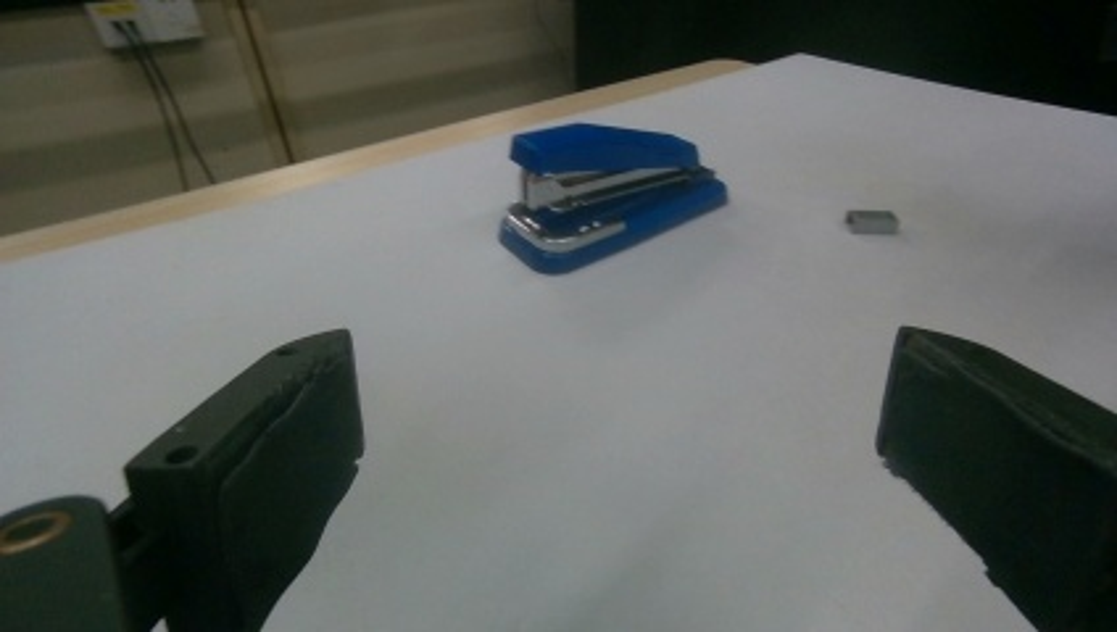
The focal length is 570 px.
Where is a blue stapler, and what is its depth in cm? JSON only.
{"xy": [617, 183], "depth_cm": 30.4}
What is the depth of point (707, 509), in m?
0.178
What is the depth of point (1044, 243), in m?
0.297
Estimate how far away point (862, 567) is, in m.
0.162
